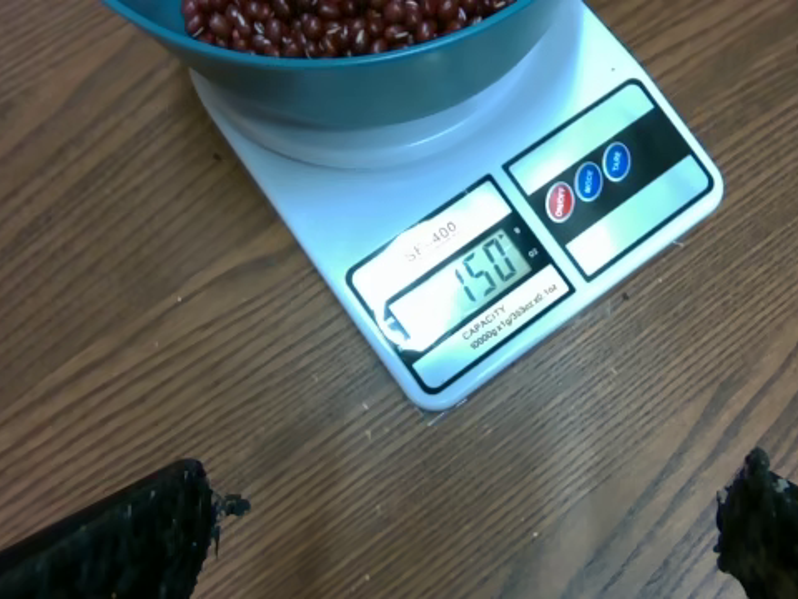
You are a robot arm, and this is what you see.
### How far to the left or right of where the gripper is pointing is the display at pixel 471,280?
left by 0.2 centimetres

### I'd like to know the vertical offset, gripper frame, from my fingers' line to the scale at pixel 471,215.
up by 1.1 centimetres

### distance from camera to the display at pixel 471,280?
roughly 20.3 centimetres

